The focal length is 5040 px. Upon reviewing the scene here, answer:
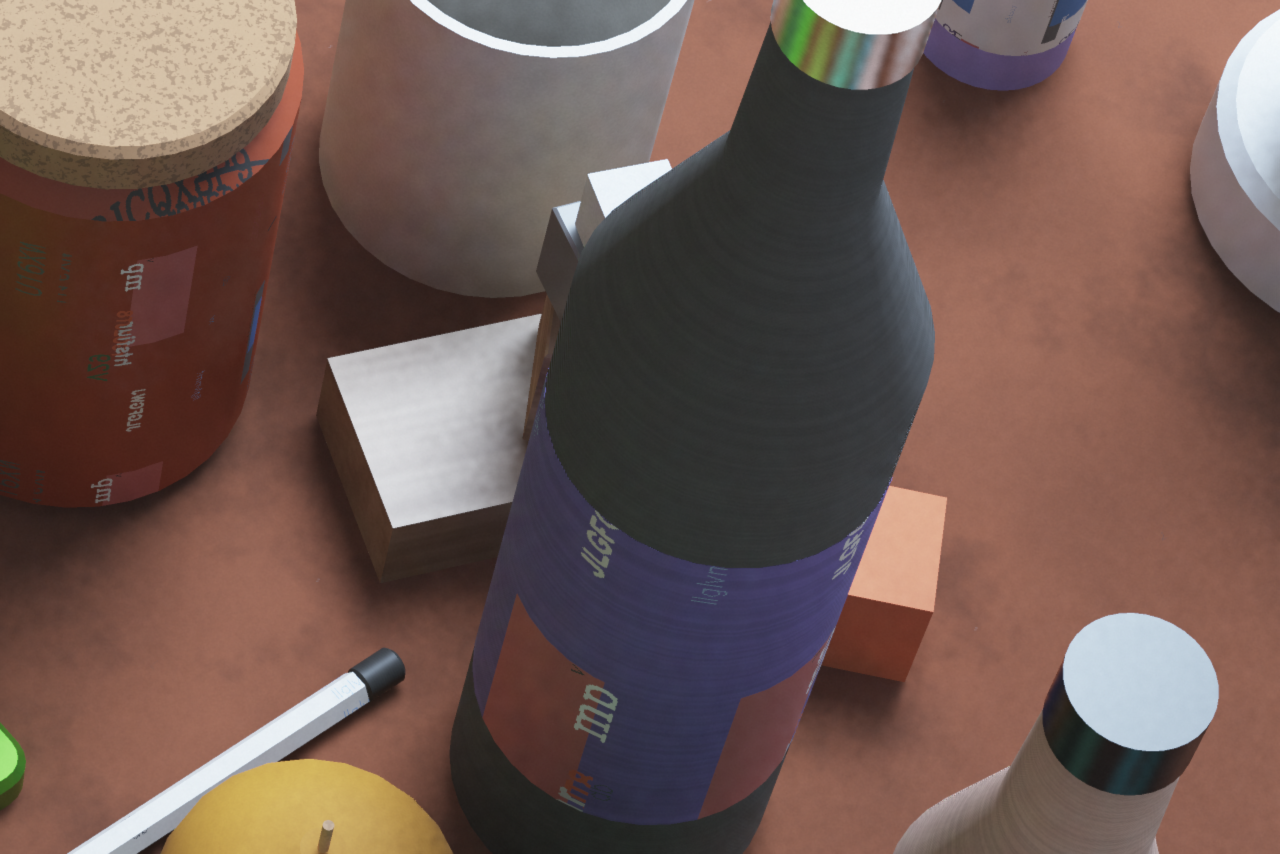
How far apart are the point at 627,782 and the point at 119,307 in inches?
6.11

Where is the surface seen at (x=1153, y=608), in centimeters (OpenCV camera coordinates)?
(12.6, 4.4, 123.6)

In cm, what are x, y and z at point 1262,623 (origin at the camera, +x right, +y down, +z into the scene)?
(15.3, 4.8, 123.9)

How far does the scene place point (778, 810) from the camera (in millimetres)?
1187

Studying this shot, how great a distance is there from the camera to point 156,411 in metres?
1.169

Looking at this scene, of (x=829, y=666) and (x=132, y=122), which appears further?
(x=829, y=666)

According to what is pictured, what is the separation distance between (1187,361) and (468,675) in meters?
0.228

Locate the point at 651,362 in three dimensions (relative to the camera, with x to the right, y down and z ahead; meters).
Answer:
(0.002, -0.013, 1.008)

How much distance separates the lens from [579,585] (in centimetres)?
106.7

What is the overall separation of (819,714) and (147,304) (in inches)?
7.71

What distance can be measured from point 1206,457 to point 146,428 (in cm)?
27.3

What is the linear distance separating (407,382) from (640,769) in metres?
0.139

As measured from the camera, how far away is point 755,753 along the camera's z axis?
44.15 inches

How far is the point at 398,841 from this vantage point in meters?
1.095

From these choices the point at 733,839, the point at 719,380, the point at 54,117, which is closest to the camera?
the point at 719,380

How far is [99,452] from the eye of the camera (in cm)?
117.5

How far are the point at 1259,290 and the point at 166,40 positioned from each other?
324 mm

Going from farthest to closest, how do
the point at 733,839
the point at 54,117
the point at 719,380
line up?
the point at 733,839, the point at 54,117, the point at 719,380

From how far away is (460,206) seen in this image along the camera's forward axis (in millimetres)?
1224

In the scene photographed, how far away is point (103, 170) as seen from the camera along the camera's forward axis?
1.088 m

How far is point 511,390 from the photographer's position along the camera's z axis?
121.0 centimetres

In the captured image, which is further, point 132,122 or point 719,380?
point 132,122

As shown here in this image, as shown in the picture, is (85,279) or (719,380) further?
(85,279)
